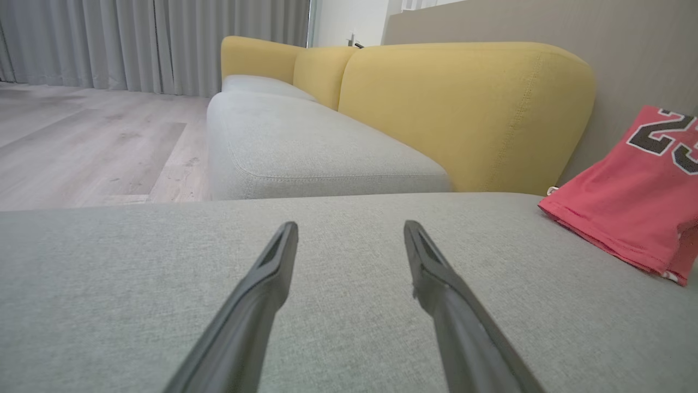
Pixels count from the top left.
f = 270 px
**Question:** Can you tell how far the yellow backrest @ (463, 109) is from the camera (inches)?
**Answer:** The depth is 28.0in.

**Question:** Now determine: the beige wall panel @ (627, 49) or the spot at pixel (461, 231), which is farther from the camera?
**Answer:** The beige wall panel @ (627, 49) is more distant.

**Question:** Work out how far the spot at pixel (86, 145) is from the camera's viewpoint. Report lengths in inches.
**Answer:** I'd estimate 49.2in.

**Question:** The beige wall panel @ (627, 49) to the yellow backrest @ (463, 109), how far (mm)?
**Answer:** Estimated: 427mm.

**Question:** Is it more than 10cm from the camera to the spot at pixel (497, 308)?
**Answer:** Yes

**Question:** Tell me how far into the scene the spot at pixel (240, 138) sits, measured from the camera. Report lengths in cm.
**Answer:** About 60.6cm from the camera.

